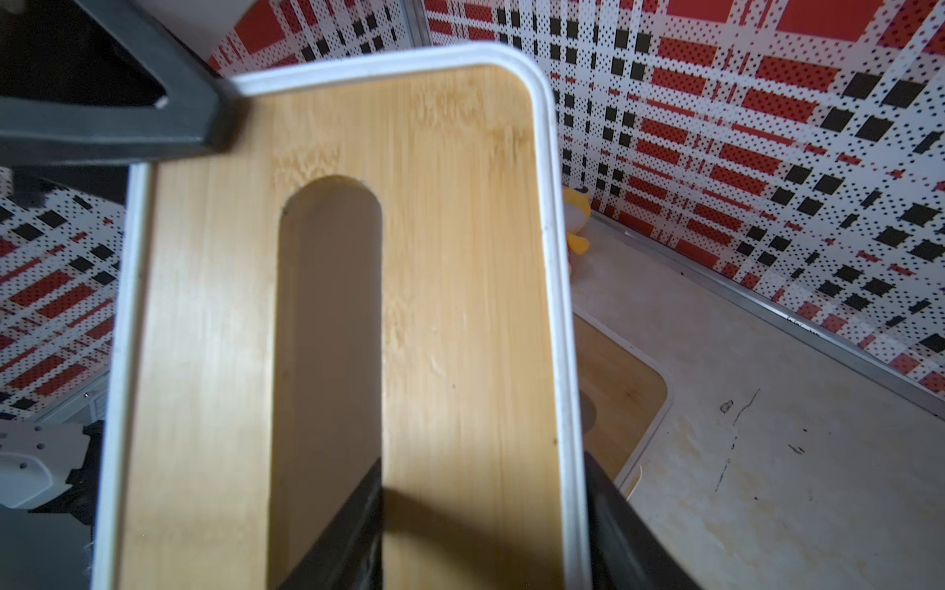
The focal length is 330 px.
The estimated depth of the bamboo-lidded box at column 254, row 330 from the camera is 0.090m.
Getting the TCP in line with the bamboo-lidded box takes 0.061m to the left and 0.039m up.
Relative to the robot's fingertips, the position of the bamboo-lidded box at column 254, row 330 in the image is higher.
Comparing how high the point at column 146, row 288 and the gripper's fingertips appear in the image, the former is higher.
